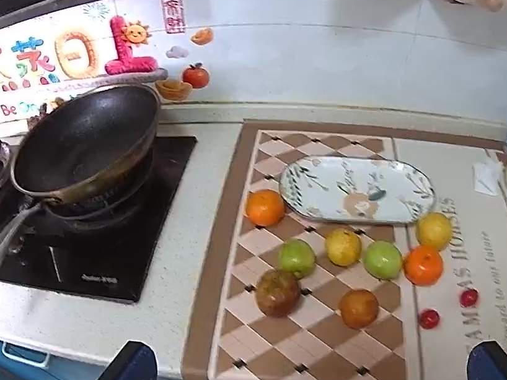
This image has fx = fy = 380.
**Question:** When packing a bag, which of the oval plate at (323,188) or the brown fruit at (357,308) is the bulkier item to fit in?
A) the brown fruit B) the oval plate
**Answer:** B) the oval plate

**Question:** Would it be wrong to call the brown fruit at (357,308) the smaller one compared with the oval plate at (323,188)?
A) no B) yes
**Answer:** A) no

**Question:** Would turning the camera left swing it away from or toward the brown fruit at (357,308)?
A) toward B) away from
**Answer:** B) away from

